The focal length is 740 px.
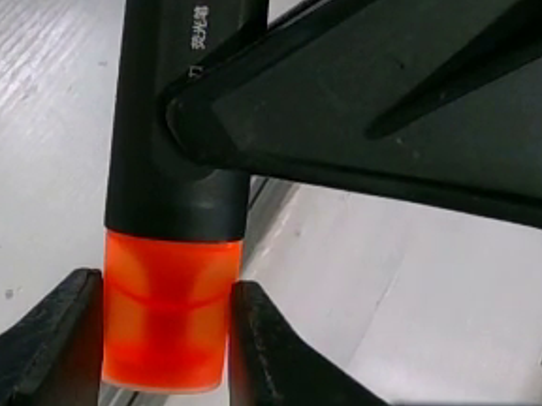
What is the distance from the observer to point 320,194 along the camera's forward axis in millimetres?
447

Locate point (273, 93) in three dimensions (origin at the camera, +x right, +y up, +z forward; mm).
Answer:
(0, 19, 127)

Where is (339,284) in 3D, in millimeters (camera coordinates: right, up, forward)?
(43, -52, 479)

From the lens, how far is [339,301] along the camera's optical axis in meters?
0.482

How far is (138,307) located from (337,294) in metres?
0.349

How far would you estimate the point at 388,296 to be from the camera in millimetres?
536

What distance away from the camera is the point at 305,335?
45.7 centimetres

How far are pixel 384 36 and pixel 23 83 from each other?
0.641 feet

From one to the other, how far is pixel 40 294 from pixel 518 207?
8.81 inches

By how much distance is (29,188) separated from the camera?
29.2 cm

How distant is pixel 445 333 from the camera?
2.046 ft

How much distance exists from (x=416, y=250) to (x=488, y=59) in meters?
0.441

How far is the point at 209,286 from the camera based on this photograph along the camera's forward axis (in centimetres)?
14.2

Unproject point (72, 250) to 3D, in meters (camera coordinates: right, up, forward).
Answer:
(-0.086, -0.021, 0.314)

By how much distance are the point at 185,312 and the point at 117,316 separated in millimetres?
14

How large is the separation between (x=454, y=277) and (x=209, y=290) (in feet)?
1.667

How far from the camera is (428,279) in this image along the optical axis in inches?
22.89

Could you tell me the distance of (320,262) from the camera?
458mm
